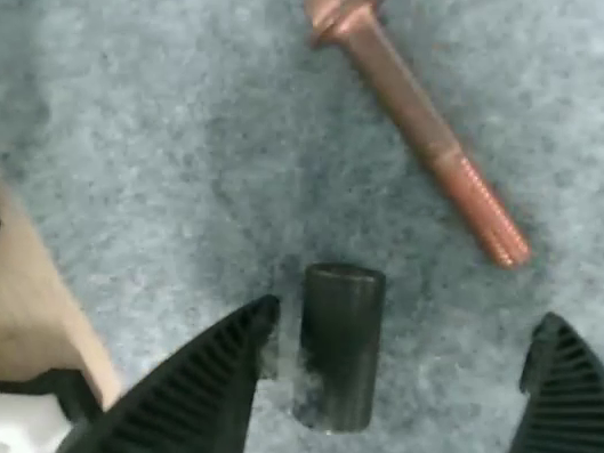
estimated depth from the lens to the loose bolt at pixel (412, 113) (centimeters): 11
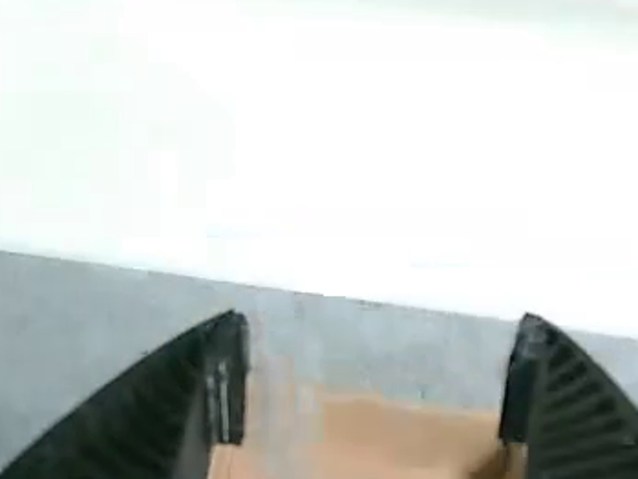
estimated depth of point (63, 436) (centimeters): 10
